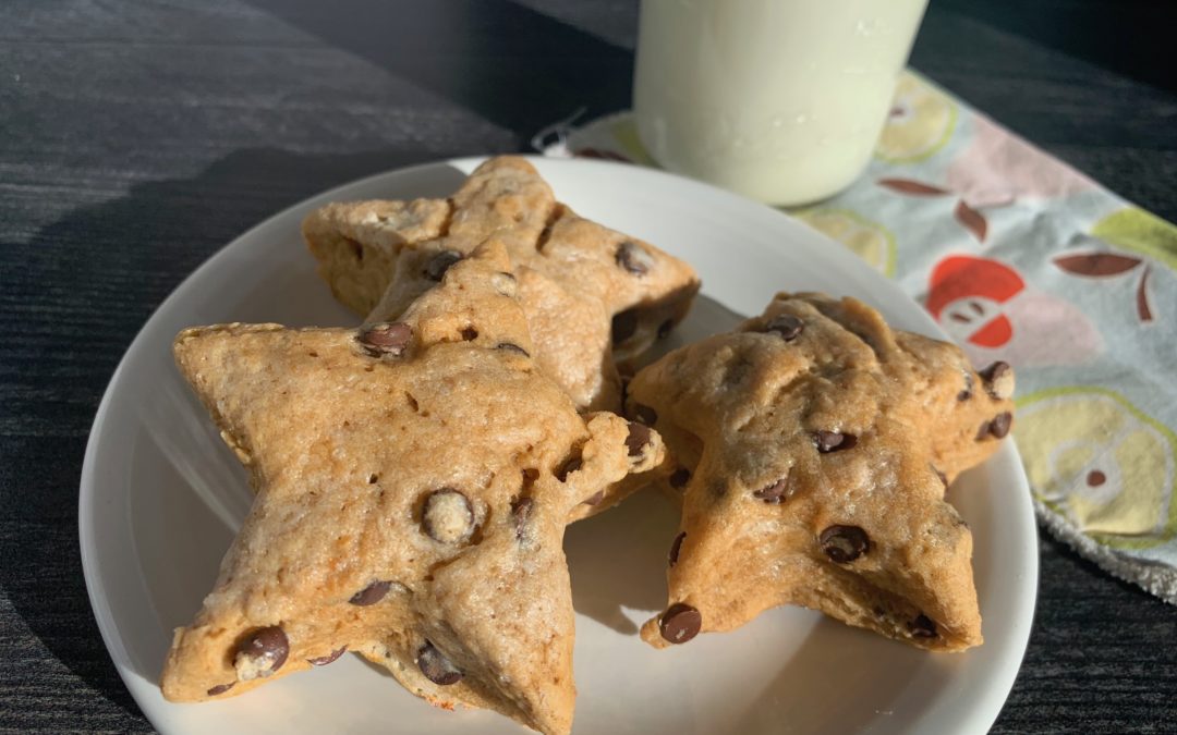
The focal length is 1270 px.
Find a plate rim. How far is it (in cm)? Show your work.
Pixel: (85, 500)
Opposite edges: (106, 387), (1024, 472)
Apparent span = sqrt((1024 - 106)**2 + (472 - 387)**2) = 922 px
Real span ~ 17.5 cm
Depth = focal length * real span / apparent span = 1270 * 17.5 / 922 = 24.1 cm
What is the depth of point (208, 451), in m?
0.260
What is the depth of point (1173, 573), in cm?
27.1
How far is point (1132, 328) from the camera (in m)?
0.321
